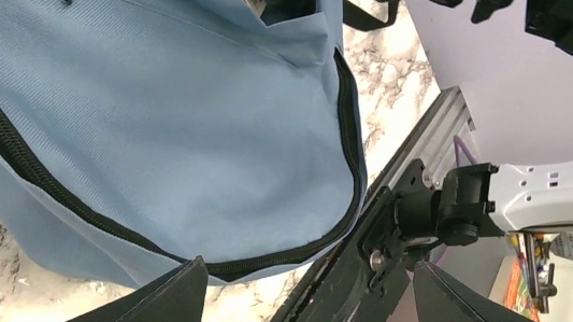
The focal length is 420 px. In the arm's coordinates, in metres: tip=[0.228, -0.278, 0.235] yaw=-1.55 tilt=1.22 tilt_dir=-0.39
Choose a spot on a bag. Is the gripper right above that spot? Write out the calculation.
Bag: pixel (170, 117)
Where the gripper would land: (124, 277)
Gap right in the picture ≈ 0.016 m
Gap up in the picture ≈ 0.104 m
Picture right, in the arm's axes = (cos(yaw), sin(yaw)) = (cos(-1.55), sin(-1.55)) = (0.021, -1.000)
Picture up, in the arm's axes = (-sin(yaw), cos(yaw)) = (1.000, 0.021)
Move = gap right × picture right + gap up × picture up = 0.016 × (0.021, -1.000) + 0.104 × (1.000, 0.021) = (0.104, -0.014) m
New position = tip + move = (0.228, -0.278) + (0.104, -0.014) = (0.332, -0.292) m
Length of the move = √(0.104² + (-0.014)²) = 0.105 m
Lined up (within 0.02 m)? 0.105 ≥ 0.02, so no
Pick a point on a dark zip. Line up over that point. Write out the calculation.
Dark zip: pixel (13, 148)
Where the gripper would land: (124, 277)
Gap right in the picture ≈ -0.071 m
Gap up in the picture ≈ 0.054 m
Picture right, in the arm's axes = (cos(yaw), sin(yaw)) = (cos(-1.55), sin(-1.55)) = (0.021, -1.000)
Picture up, in the arm's axes = (-sin(yaw), cos(yaw)) = (1.000, 0.021)
Move = gap right × picture right + gap up × picture up = -0.071 × (0.021, -1.000) + 0.054 × (1.000, 0.021) = (0.053, 0.072) m
New position = tip + move = (0.228, -0.278) + (0.053, 0.072) = (0.281, -0.206) m
Length of the move = √(0.053² + 0.072²) = 0.089 m
Lined up already (within 0.02 m)? 0.089 ≥ 0.02, so no
